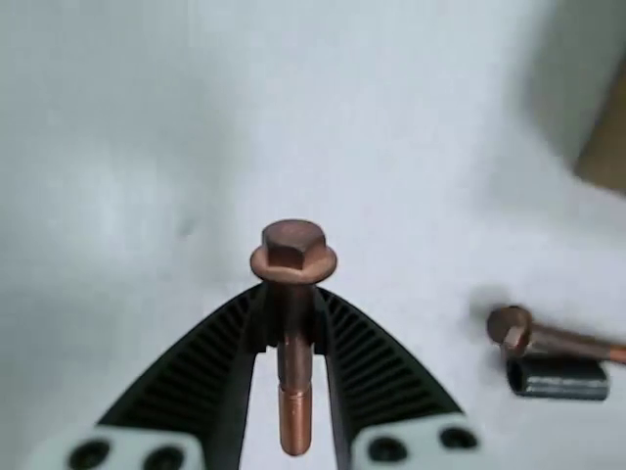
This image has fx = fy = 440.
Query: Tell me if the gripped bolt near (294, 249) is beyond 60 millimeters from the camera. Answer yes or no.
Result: Yes
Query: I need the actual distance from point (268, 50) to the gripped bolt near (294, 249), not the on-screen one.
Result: The distance is about 7.7 centimeters.
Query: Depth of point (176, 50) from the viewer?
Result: Estimated at 14.7 centimeters.
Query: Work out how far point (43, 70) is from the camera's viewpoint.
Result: I'd say 15.0 centimeters.
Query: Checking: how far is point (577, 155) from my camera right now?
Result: I'd estimate 15.6 centimeters.
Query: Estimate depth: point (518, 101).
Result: Somewhere near 15.2 centimeters.
